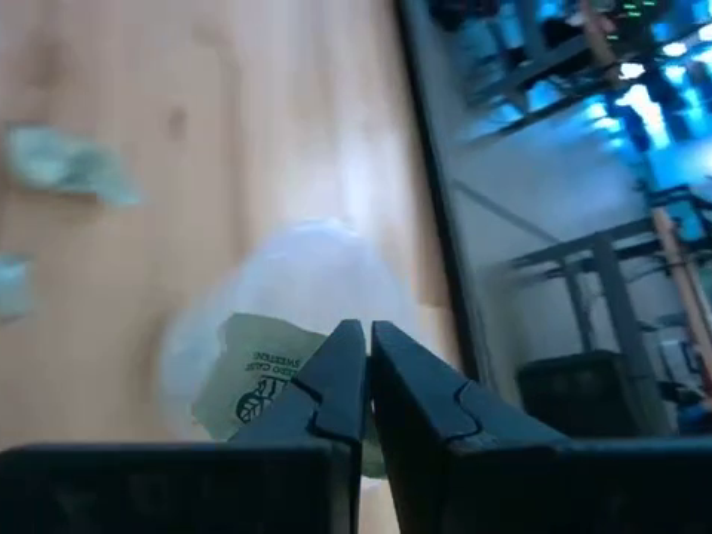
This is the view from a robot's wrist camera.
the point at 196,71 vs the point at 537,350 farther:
the point at 537,350
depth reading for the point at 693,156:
3.50 metres
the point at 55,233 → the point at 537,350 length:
3.05 metres
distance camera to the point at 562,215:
4.08 metres
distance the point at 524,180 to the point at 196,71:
3.75 metres
